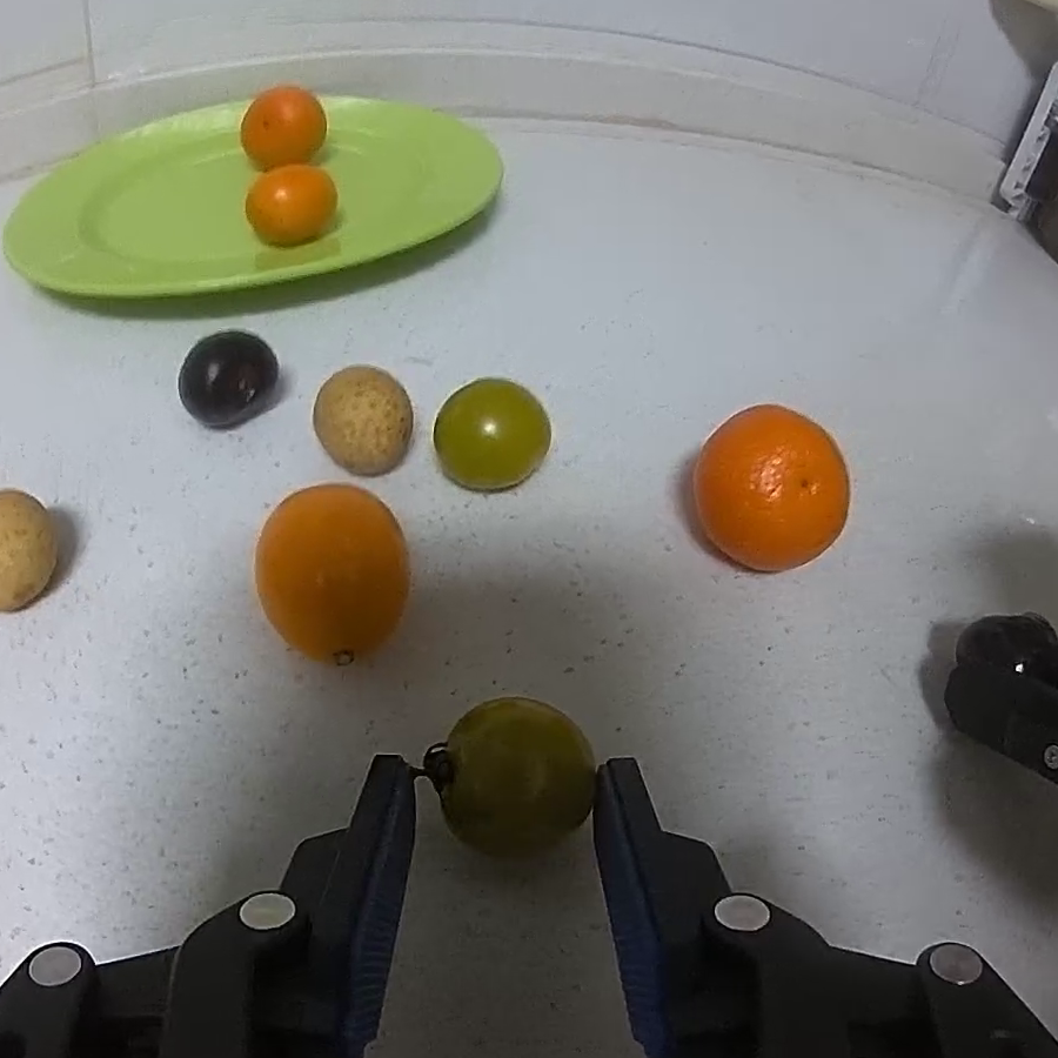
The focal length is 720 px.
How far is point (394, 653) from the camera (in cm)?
15.2
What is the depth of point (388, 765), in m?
0.11
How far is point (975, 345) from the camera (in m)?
0.28
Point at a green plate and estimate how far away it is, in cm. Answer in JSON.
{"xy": [135, 218], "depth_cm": 25.0}
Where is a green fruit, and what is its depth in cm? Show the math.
Pixel: (514, 775)
Edges: (443, 811), (585, 740)
Size in pixels = sqrt((585 - 443)^2 + (811 - 740)^2) = 159 px
Real size: about 2.6 cm
Distance = focal length * real size / size in pixels = 720 * 2.6 / 159 = 11.8 cm
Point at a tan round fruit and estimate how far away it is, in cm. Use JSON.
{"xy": [5, 542], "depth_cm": 13.3}
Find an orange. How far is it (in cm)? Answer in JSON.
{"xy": [769, 473], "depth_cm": 15.4}
